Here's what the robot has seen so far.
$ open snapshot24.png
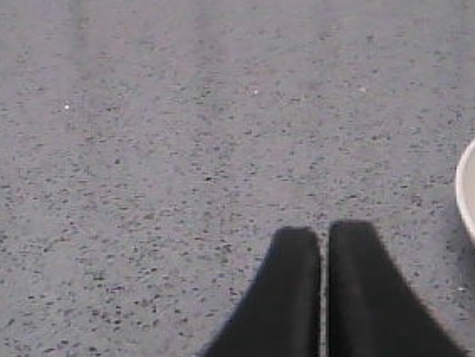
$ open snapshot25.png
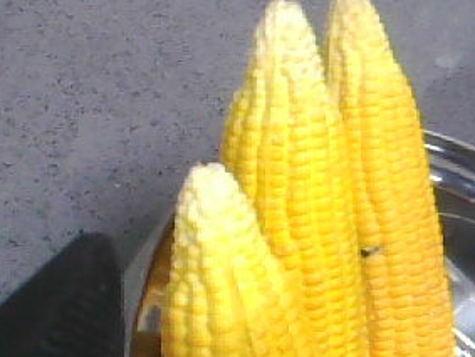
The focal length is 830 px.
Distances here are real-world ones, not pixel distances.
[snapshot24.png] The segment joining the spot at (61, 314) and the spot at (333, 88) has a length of 22.4 centimetres.
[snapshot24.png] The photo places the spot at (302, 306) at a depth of 9.5 centimetres.
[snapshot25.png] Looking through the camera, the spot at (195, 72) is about 53.1 centimetres away.
